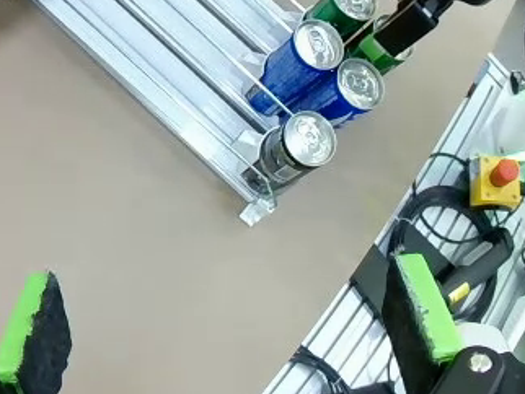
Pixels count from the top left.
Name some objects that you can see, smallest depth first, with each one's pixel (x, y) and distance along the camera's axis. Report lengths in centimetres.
- blue soda can: [356, 87]; 53.3 cm
- blue soda can: [315, 48]; 53.5 cm
- green soda can: [369, 49]; 55.0 cm

